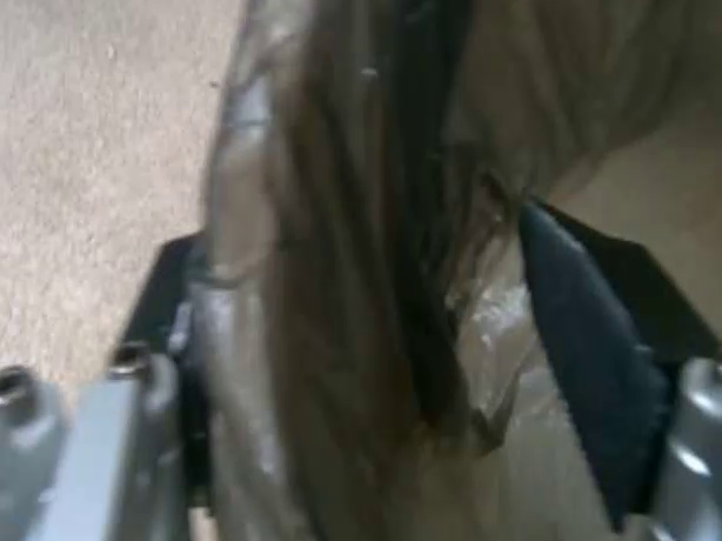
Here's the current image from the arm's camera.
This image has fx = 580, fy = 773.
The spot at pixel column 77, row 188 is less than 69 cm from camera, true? Yep
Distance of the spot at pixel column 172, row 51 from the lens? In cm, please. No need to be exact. 36 cm
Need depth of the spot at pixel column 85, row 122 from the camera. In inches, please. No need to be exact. 13 in
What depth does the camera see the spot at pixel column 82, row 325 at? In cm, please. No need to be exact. 30 cm
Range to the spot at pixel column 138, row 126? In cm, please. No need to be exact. 34 cm
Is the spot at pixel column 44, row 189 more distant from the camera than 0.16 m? Yep
